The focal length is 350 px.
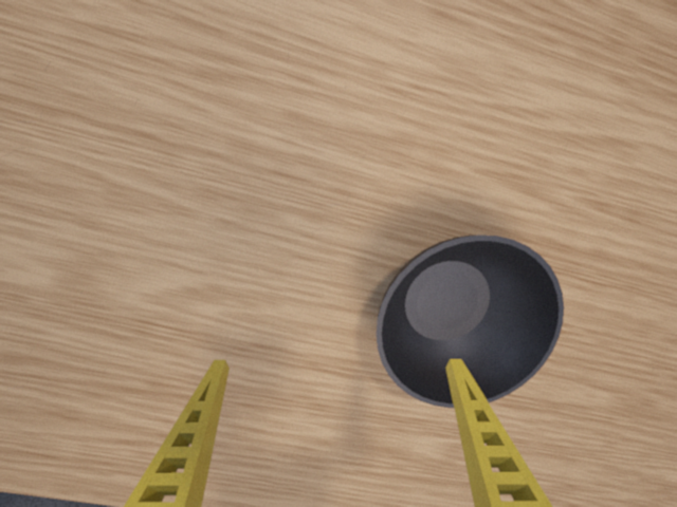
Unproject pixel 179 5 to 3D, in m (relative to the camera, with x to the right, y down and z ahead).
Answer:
(-0.080, -0.125, 0.177)

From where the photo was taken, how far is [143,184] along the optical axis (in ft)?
0.655

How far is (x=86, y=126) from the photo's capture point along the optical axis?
0.621 ft

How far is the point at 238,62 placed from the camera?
7.32 inches

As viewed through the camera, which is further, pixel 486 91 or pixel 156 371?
pixel 156 371

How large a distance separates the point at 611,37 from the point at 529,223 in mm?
110

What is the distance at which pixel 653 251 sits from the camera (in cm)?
23.5

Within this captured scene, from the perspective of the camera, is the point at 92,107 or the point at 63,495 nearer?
the point at 92,107

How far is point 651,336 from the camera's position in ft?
0.836

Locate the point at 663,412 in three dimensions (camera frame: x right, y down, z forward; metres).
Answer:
(0.257, 0.126, 0.276)

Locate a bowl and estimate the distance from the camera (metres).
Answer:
(470, 317), 0.235 metres

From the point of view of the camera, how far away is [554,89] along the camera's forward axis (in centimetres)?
20.1

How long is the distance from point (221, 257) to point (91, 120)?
0.100 m

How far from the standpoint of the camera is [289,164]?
20.2cm

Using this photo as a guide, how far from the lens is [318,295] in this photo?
0.227 meters

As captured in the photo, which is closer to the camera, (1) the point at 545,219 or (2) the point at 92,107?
(2) the point at 92,107

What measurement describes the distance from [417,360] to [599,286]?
0.449 feet

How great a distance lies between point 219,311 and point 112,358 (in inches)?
3.07
